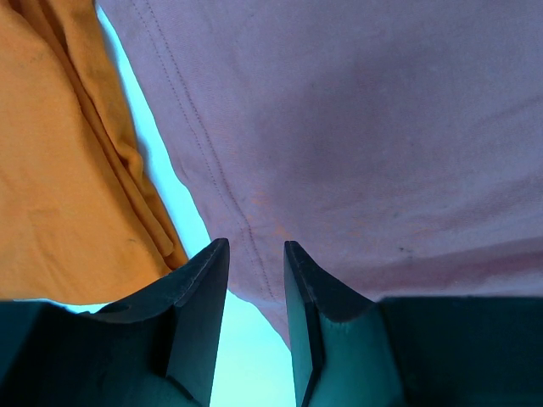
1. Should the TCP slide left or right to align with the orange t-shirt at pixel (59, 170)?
It's left for the orange t-shirt at pixel (59, 170).
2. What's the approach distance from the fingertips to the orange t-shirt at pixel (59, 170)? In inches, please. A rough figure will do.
About 2 in along the axis.
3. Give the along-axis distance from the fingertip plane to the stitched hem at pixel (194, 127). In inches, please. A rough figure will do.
About 3 in along the axis.
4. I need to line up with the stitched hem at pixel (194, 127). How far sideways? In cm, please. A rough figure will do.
Estimate: 4 cm to the left.
